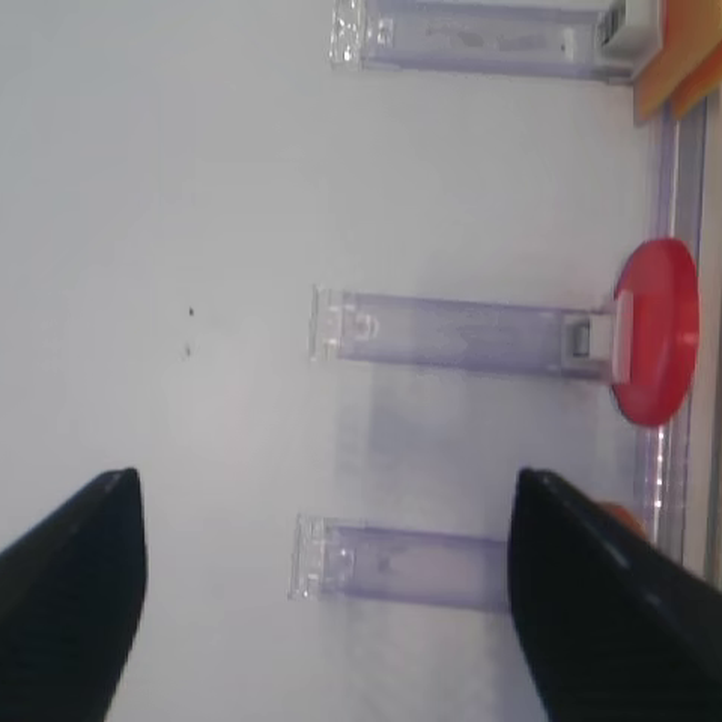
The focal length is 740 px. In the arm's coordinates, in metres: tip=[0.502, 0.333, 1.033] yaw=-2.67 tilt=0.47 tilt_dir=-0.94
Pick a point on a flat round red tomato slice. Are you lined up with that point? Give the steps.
Flat round red tomato slice: pixel (656, 331)
Going straight down, the gripper lands at: (358, 425)
Offset right in the picture ~ 0.123 m
Offset up in the picture ~ 0.041 m
Picture right, in the arm's axes = (cos(yaw), sin(yaw)) = (cos(-2.67), sin(-2.67)) = (-0.891, -0.454)
Picture up, in the arm's axes = (-sin(yaw), cos(yaw)) = (0.454, -0.891)
Move = offset right * picture right + offset up * picture up = 0.123 * (-0.891, -0.454) + 0.041 * (0.454, -0.891) = (-0.091, -0.092) m
Goal = tip + move = (0.502, 0.333) + (-0.091, -0.092) = (0.411, 0.241) m
Length of the move = sqrt((-0.091)**2 + (-0.092)**2) = 0.129 m
Lined up (within 0.02 m)? 0.129 >= 0.02, so no
